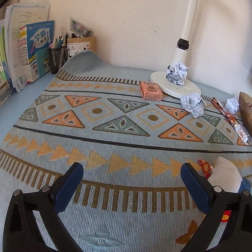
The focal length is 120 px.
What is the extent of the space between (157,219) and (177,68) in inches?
12.74

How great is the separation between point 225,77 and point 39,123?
624 millimetres

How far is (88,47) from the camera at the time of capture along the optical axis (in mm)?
286

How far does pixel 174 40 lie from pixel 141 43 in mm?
113

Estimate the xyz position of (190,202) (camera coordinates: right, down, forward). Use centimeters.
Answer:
(7.7, 9.2, 10.6)

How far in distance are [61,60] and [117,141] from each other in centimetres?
36.6

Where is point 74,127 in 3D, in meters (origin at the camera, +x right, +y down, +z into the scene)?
(-0.081, 0.002, 0.175)

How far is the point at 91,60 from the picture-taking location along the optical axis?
12.50 inches

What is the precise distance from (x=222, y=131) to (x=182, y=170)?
19.9 centimetres

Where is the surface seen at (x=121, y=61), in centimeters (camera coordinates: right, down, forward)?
(-1.9, -23.0, 37.7)

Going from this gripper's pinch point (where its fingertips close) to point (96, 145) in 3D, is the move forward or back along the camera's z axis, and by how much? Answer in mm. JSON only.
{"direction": "forward", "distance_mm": 27}

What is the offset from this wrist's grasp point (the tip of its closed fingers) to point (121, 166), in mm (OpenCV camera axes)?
(-11, 10, 9)

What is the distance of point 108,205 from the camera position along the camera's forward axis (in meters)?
0.103

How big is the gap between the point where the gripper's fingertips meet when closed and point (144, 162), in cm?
2.5

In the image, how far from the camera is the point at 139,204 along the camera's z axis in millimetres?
106

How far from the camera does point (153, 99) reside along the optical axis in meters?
0.246

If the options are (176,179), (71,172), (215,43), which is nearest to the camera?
(71,172)

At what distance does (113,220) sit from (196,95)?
25.9 cm

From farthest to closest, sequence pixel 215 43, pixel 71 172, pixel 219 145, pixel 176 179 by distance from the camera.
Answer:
pixel 215 43 → pixel 219 145 → pixel 176 179 → pixel 71 172

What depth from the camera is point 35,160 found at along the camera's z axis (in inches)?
4.96

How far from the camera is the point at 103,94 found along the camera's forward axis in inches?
9.81

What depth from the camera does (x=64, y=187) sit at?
0.225ft

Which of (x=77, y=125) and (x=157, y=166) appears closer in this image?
(x=157, y=166)

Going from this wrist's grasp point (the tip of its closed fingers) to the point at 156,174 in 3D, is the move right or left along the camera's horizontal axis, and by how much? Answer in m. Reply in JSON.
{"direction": "right", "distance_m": 0.031}

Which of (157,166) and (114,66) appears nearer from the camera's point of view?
(157,166)

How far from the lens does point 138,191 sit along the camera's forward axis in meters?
0.118

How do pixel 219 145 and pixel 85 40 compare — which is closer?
pixel 219 145
